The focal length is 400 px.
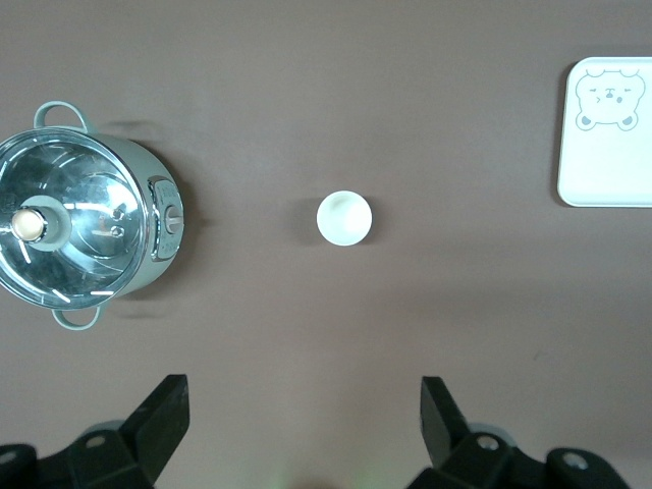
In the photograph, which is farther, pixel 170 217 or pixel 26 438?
pixel 26 438

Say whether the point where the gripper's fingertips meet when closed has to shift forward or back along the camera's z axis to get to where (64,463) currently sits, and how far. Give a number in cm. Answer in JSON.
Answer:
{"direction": "back", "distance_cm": 6.3}

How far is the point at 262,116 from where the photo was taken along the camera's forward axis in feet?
2.036

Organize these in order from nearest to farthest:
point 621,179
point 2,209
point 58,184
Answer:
point 2,209 < point 58,184 < point 621,179

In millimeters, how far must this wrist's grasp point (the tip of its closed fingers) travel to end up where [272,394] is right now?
564

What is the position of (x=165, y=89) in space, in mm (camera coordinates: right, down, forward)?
(-258, -252, 619)

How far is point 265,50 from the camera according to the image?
1.987 feet

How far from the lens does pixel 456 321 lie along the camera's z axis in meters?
0.658

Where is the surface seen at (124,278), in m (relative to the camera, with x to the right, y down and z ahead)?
(-0.276, 0.040, 0.529)

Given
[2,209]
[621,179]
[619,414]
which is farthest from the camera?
[619,414]

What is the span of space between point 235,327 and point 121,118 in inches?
15.22

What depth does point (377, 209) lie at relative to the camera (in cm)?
63.6

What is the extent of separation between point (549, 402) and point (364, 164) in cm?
51.6

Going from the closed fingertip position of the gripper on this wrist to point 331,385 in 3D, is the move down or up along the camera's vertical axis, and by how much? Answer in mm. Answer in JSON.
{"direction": "down", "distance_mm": 174}

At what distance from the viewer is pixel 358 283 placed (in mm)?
654

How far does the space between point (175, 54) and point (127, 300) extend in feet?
1.341

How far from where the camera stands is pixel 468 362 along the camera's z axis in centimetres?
66.7

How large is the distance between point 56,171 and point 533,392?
83.1 cm

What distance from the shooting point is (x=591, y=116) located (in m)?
0.601

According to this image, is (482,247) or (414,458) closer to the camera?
(482,247)

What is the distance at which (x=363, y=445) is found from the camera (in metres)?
0.696

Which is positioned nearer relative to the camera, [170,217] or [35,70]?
[170,217]

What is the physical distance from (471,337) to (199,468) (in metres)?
0.540

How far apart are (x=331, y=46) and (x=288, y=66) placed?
0.072 meters

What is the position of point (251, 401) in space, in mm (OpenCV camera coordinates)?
(-137, 269, 691)

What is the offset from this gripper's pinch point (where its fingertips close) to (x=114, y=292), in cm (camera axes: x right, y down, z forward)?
(-27.9, -0.3, 36.4)

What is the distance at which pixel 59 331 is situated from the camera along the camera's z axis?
0.683m
